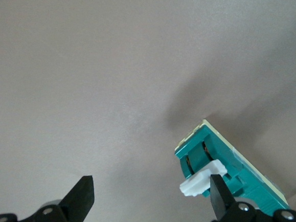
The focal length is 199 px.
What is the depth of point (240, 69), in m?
0.195
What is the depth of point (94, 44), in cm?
22.2
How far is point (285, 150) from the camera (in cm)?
20.2
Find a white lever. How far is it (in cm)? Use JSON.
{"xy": [200, 181], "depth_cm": 16.7}
